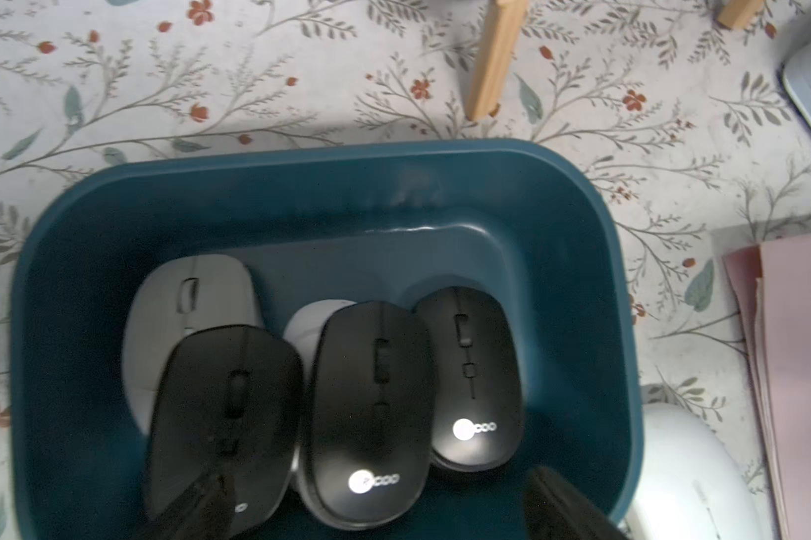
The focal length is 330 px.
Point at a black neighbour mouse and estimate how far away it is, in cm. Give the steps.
Location: (227, 409)
Endpoints: (153, 415), (295, 440)
Apparent size = √((295 − 153)² + (440 − 415)²) = 144 px
Actual size ≈ 5.4 cm
Distance from the camera = focal length × actual size / apparent size = 330 × 5.4 / 144 = 12.4 cm
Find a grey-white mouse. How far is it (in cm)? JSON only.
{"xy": [197, 293], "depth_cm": 16.5}
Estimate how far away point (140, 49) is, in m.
0.20
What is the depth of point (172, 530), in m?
0.07
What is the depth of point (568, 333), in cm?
16.4
